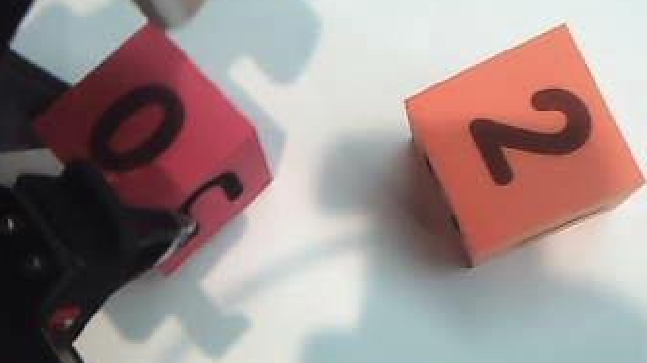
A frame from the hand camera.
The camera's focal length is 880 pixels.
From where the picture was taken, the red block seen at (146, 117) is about 27 cm away.
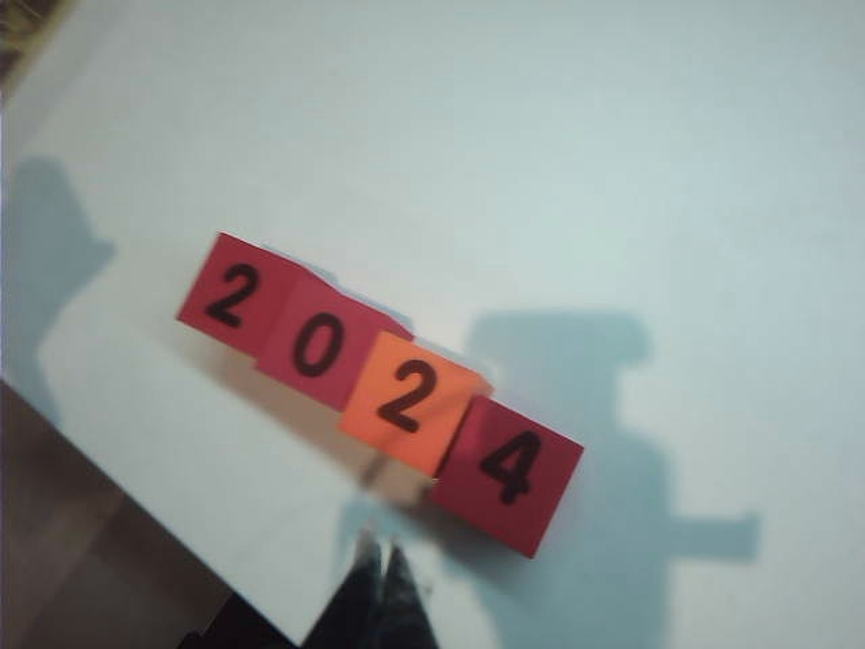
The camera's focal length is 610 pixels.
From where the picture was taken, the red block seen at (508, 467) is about 26 cm away.
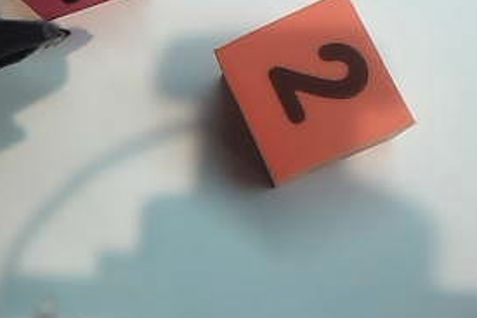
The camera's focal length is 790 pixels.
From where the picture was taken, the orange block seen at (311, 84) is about 27 cm away.
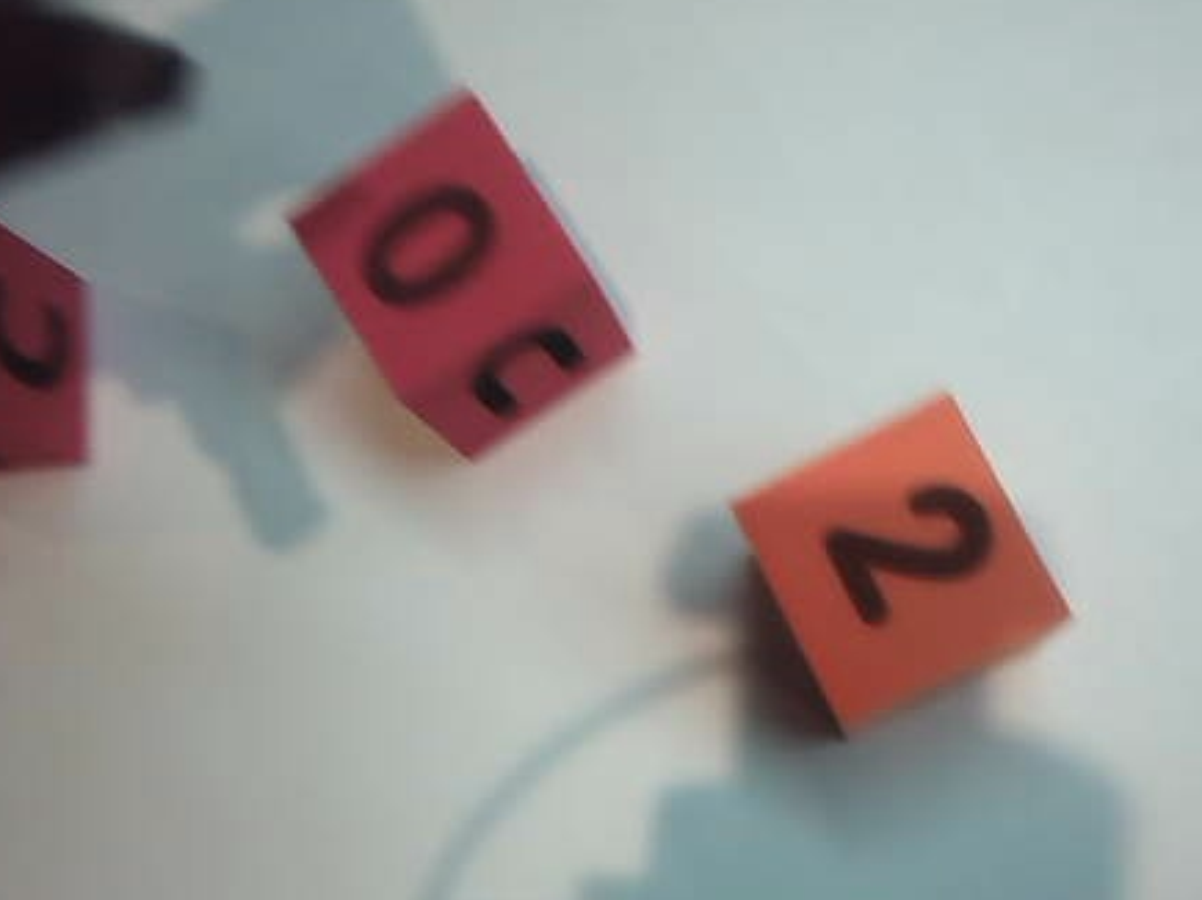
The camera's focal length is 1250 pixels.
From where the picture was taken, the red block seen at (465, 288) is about 27 cm away.
